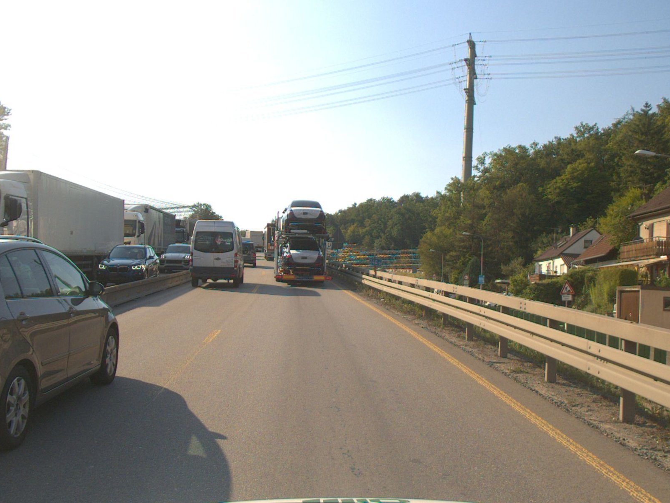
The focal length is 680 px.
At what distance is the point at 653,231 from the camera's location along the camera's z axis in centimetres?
4587

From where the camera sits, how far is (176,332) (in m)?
12.4

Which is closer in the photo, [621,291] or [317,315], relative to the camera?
[317,315]

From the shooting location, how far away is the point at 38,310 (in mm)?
5485

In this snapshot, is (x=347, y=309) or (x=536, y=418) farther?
(x=347, y=309)

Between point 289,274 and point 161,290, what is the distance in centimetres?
710

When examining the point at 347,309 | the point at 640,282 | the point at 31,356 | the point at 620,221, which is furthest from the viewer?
the point at 620,221

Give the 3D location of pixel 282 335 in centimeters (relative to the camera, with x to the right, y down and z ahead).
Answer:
(-95, 144, 1212)

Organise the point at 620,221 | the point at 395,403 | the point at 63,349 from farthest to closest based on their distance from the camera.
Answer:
the point at 620,221 → the point at 395,403 → the point at 63,349

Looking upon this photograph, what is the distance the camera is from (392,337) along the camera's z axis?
39.8ft

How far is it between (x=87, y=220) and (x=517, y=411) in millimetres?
26328

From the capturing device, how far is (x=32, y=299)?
5487 mm

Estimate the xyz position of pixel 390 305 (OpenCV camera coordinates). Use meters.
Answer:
(1.61, 1.51, 19.92)

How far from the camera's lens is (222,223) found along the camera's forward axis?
26.6 meters

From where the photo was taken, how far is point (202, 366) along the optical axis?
8.83 m

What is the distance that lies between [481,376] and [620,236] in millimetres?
47865

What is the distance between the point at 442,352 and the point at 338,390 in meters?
3.23

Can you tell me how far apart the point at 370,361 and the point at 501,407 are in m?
2.86

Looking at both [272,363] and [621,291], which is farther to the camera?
[621,291]

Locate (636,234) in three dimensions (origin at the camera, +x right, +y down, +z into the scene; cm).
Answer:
(2240, -124, 5078)

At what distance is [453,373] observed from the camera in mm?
8605

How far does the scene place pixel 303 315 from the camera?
1600 cm

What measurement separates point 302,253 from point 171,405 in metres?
23.2
